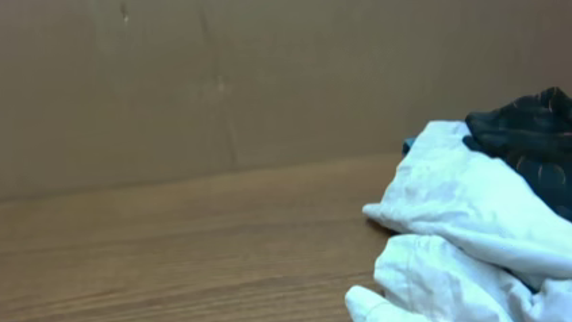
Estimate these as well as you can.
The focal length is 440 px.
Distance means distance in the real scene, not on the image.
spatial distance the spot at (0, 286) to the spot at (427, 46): 22.7 in
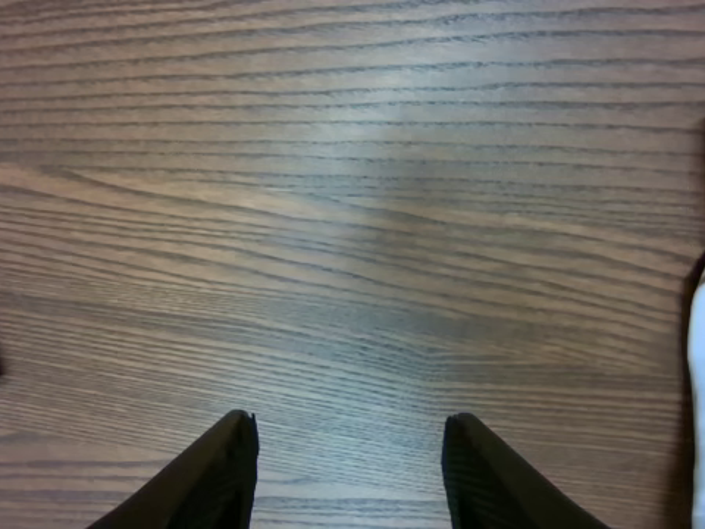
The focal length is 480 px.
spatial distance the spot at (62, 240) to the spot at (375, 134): 7.0 in
